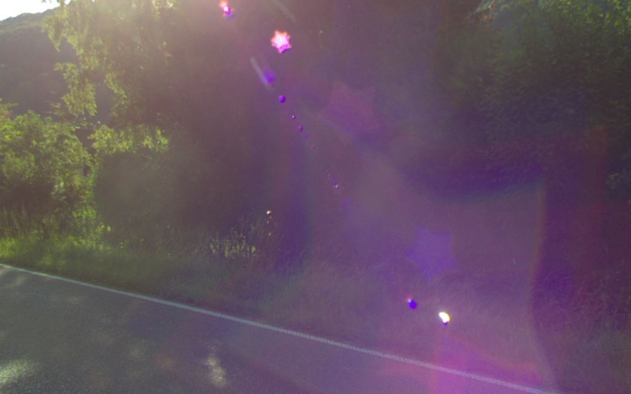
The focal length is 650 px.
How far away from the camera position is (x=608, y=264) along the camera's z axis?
8.86 m

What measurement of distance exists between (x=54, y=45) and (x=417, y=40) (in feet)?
44.4

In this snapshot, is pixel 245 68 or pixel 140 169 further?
pixel 140 169

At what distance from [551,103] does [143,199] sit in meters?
9.59

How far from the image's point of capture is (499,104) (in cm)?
878

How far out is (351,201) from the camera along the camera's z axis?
11.5 metres

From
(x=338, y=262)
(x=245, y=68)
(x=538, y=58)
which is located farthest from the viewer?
(x=338, y=262)

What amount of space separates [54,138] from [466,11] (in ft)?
45.1

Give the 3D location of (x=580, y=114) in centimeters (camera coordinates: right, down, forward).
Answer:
(333, -101, 808)

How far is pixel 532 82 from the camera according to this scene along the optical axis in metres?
8.55

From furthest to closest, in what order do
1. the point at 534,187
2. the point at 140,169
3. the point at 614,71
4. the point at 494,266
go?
the point at 140,169
the point at 494,266
the point at 534,187
the point at 614,71

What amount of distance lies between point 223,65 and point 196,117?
100 cm

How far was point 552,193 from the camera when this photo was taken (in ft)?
28.4

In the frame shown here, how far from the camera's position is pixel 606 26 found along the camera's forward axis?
8260 millimetres

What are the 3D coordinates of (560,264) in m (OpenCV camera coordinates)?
(3.42, 0.91, 9.09)

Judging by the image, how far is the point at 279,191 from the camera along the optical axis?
38.3ft

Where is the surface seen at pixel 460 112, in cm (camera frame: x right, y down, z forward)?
(226, -129, 1000)

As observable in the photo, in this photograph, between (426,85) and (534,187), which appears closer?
(534,187)

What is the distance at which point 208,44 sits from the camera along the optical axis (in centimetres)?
1220

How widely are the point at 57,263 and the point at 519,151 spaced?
21.8 feet

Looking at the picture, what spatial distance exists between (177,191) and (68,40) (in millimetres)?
11784

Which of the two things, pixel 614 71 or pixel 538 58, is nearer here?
pixel 614 71

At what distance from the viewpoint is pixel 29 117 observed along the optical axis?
21.8 m
